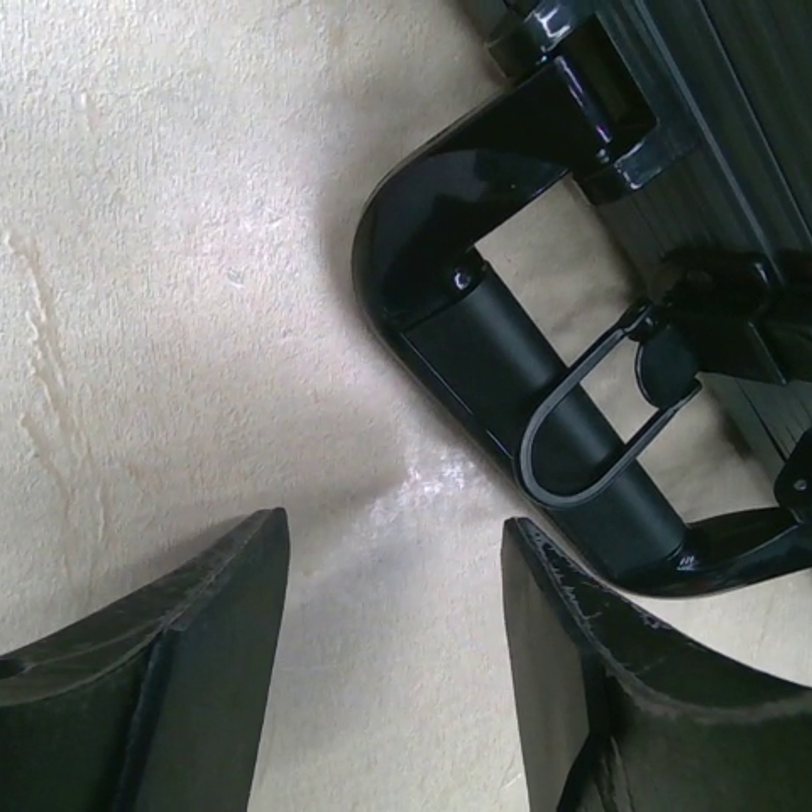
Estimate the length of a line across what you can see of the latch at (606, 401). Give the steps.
True span ≈ 6.4 cm
Opposite edges: (518, 483), (761, 258)
Span in the image = √((761 - 518)² + (483 - 258)²) = 331 px
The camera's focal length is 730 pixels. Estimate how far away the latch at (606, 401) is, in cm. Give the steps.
Depth = focal length × true span / span in the image = 730 × 6.4 / 331 = 14.1 cm
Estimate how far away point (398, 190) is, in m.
0.133
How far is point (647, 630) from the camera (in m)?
0.088
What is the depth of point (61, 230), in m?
0.130
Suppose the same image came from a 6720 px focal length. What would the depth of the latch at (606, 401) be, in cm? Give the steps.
Depth = focal length × true span / span in the image = 6720 × 6.4 / 331 = 129.9 cm
